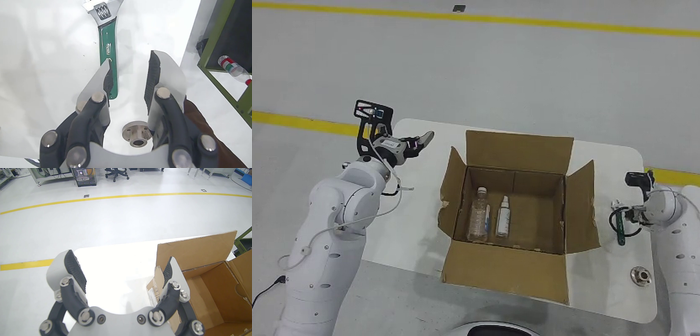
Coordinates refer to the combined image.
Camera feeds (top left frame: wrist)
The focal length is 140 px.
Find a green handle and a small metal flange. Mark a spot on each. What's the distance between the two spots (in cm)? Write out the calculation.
Green handle: pixel (108, 31), depth ≈ 14.6 cm
Small metal flange: pixel (138, 134), depth ≈ 23.1 cm
Difference across the image ≈ 15.5 cm
Depth difference = 23.1 - 14.6 = 8.5 cm
Straight-line distance = sqrt(difference across the image^2 + depth difference^2) = sqrt(15.5^2 + 8.5^2) = 17.7 cm
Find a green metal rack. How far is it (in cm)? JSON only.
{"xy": [241, 11], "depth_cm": 62.6}
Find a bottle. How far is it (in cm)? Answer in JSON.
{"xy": [234, 67], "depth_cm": 66.3}
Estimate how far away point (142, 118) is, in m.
0.235
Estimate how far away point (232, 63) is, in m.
0.685
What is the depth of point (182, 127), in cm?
6.9
